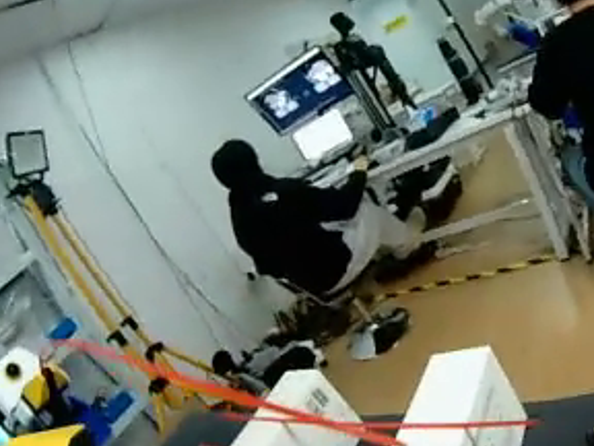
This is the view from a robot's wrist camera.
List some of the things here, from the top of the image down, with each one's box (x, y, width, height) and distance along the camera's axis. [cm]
1. computer monitor: [245, 47, 108, 87]; 235.2 cm
2. white desk: [314, 103, 266, 157]; 177.7 cm
3. computer monitor: [291, 109, 62, 54]; 254.8 cm
4. yellow tripod: [19, 190, 195, 242]; 207.9 cm

